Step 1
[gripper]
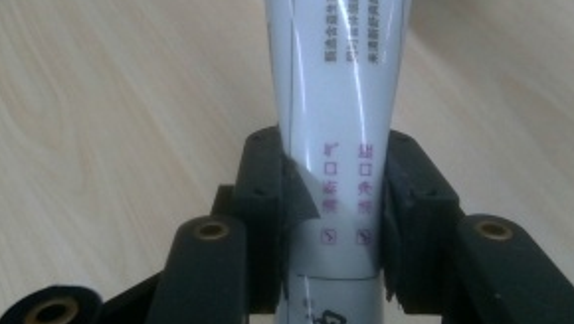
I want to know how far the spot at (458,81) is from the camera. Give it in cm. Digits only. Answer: 20.4
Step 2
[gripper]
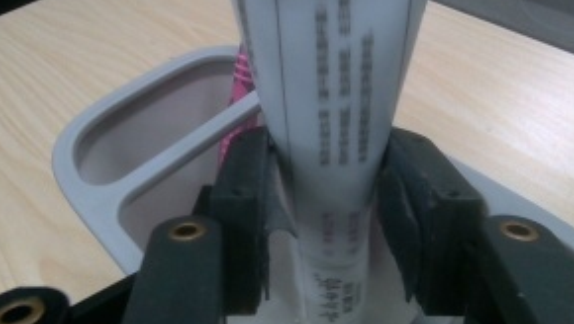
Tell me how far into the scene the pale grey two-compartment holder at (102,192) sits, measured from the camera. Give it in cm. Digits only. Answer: 11.5
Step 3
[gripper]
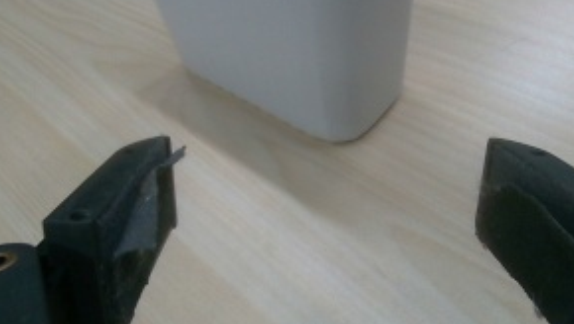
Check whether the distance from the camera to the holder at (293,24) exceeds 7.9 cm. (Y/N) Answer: Y.
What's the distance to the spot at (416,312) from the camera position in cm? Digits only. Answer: 17.7
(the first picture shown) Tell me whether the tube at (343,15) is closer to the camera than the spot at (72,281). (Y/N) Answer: Y.
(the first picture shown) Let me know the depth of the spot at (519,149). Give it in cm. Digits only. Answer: 19.1
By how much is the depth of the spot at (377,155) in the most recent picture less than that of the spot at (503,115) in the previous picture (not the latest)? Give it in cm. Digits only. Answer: 5.6
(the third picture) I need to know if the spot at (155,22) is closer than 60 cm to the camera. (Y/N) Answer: Y.
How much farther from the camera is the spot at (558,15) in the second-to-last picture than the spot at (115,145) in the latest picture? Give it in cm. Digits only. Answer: 117.1
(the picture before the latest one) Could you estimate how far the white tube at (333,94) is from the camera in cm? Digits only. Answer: 7.6
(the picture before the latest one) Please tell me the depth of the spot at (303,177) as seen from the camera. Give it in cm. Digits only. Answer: 9.1
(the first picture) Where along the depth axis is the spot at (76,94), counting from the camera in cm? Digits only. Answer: 22.9
